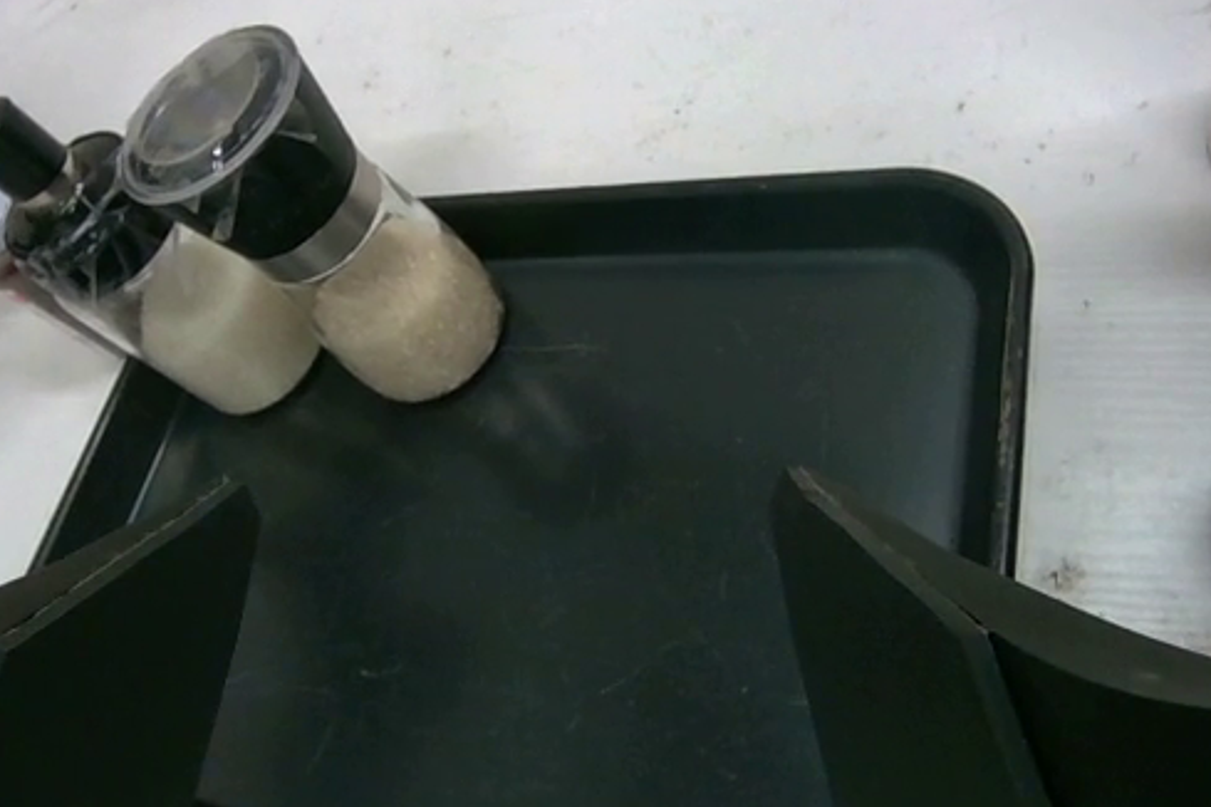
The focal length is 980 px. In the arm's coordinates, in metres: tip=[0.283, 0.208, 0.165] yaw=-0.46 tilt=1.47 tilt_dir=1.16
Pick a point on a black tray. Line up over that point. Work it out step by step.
Black tray: pixel (516, 714)
Spot straight below the gripper: (765, 714)
Offset right in the image ≈ -0.073 m
Offset up in the image ≈ 0.008 m
Image right, in the arm's axes = (cos(yaw), sin(yaw)) = (cos(-0.46), sin(-0.46)) = (0.896, -0.444)
Image up, in the arm's axes = (-sin(yaw), cos(yaw)) = (0.444, 0.896)
Move = offset right · image right + offset up · image up = -0.073 · (0.896, -0.444) + 0.008 · (0.444, 0.896) = (-0.062, 0.040) m
Target = tip + move = (0.283, 0.208) + (-0.062, 0.040) = (0.221, 0.248) m
Distance to move = √((-0.062)² + 0.040²) = 0.074 m
Lined up already (within 0.02 m)? 0.074 ≥ 0.02, so no
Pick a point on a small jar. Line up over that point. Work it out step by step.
Small jar: pixel (238, 149)
Spot straight below the gripper: (765, 714)
Offset right in the image ≈ -0.088 m
Offset up in the image ≈ 0.126 m
Image right, in the arm's axes = (cos(yaw), sin(yaw)) = (cos(-0.46), sin(-0.46)) = (0.896, -0.444)
Image up, in the arm's axes = (-sin(yaw), cos(yaw)) = (0.444, 0.896)
Move = offset right · image right + offset up · image up = -0.088 · (0.896, -0.444) + 0.126 · (0.444, 0.896) = (-0.023, 0.152) m
Target = tip + move = (0.283, 0.208) + (-0.023, 0.152) = (0.260, 0.360) m
Distance to move = √((-0.023)² + 0.152²) = 0.154 m
Lined up already (within 0.02 m)? 0.154 ≥ 0.02, so no
